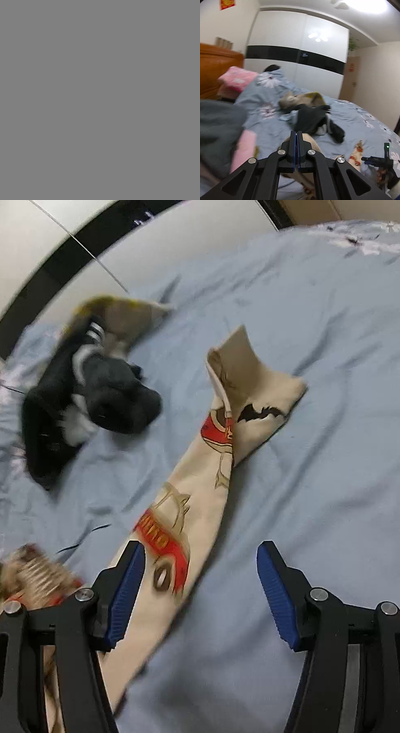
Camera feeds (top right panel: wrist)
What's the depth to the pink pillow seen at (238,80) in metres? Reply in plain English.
The camera is separated from the pink pillow seen at (238,80) by 0.525 m.
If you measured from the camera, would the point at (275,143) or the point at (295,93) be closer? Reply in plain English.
Out of the point at (275,143) and the point at (295,93), closest to the camera is the point at (275,143).
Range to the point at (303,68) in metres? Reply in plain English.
The estimated depth of the point at (303,68) from the camera is 1.752 m.
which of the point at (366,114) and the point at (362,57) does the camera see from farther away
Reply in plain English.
Depth comparison of the point at (366,114) and the point at (362,57): the farther is the point at (362,57).
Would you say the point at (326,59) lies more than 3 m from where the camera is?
no
